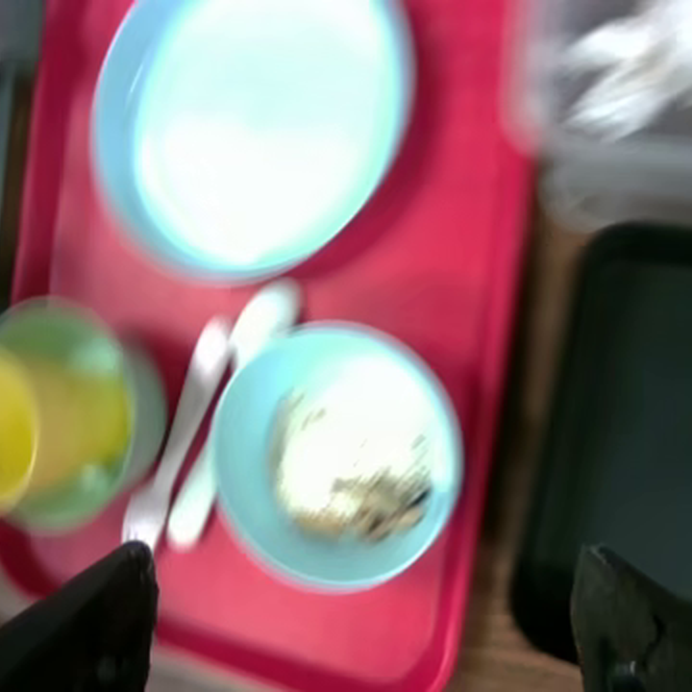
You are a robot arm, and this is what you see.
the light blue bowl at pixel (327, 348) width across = 4.7 in
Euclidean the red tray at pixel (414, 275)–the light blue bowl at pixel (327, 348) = 2.5 in
